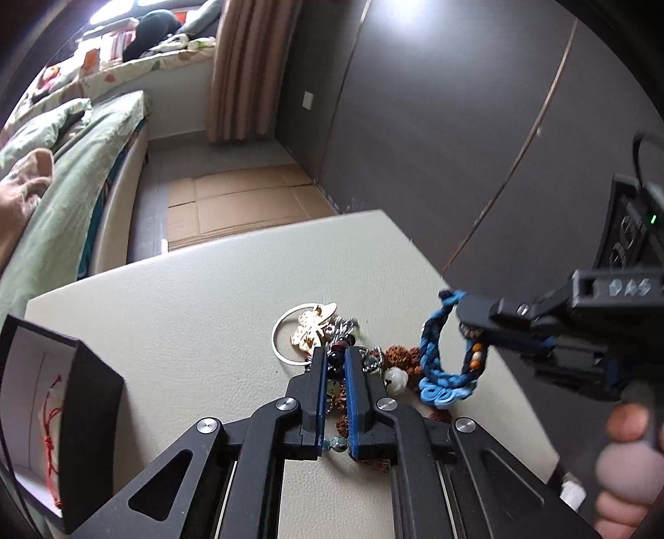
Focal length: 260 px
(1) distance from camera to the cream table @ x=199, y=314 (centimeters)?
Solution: Approximately 17.2 cm
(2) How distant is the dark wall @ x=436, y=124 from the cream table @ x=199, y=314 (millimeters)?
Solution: Approximately 674 mm
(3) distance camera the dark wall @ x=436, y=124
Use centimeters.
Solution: Approximately 52.3 cm
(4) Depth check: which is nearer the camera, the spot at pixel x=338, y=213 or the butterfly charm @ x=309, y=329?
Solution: The butterfly charm @ x=309, y=329
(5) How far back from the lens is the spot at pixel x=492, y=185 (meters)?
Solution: Approximately 0.457 m
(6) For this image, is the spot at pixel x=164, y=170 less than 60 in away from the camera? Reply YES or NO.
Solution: YES
